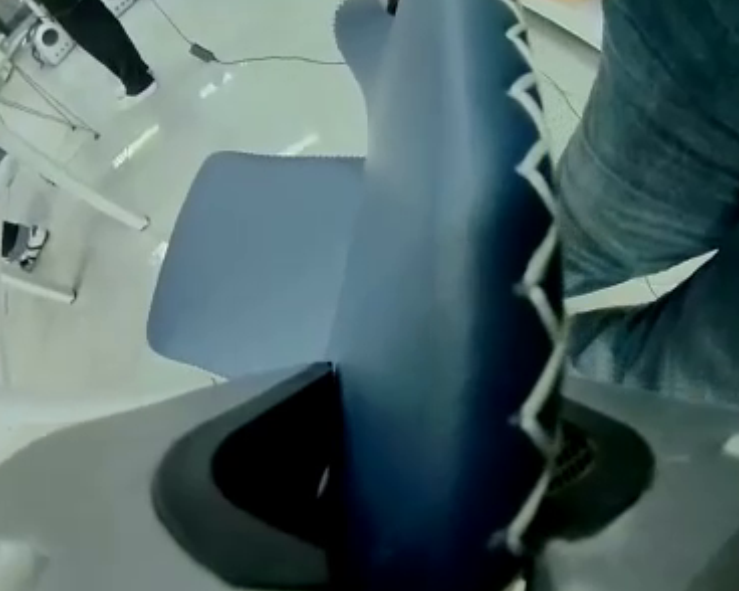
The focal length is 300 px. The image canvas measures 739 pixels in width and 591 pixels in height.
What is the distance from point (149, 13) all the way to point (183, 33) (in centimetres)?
87.5

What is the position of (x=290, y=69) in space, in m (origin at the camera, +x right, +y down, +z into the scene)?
(-0.375, -0.951, 1.064)

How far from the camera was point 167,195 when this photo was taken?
1060mm

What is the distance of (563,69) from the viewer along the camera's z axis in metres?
0.85

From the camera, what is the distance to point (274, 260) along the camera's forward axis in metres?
0.46

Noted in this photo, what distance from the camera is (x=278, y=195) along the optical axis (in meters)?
0.48

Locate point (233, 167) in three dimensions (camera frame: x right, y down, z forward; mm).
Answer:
(-257, -223, 507)

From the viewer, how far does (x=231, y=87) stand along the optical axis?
3.628 feet

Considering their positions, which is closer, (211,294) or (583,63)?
(211,294)

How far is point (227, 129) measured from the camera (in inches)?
41.73

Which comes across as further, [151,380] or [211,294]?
[151,380]

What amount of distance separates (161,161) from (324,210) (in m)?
1.12

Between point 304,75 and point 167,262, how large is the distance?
1011 millimetres

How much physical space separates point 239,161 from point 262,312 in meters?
0.28

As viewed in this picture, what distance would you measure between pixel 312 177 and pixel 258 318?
9.37 inches

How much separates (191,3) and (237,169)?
226.0cm

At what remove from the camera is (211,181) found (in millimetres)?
511

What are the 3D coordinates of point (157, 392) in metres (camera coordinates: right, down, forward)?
(-0.702, 0.355, 0.950)

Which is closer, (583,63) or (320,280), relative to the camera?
(320,280)

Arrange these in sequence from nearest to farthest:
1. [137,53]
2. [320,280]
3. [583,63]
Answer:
[320,280] < [583,63] < [137,53]

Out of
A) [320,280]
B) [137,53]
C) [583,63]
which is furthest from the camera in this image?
[137,53]

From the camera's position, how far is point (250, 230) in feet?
1.57

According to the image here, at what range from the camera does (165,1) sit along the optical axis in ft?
4.89
